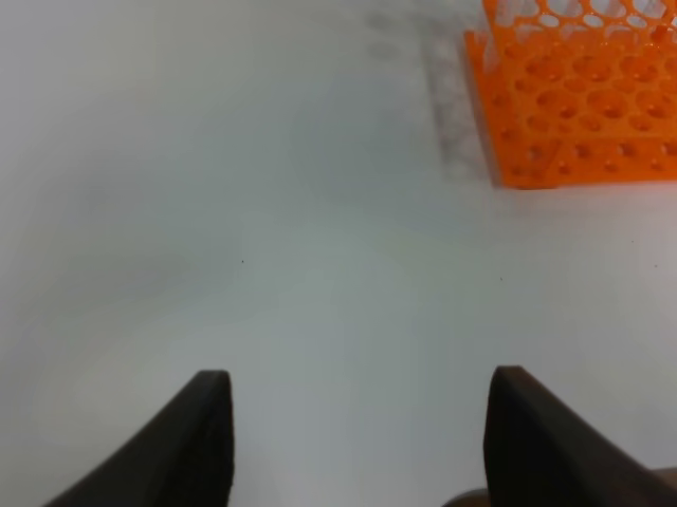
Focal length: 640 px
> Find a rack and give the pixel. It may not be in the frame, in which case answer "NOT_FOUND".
577,106
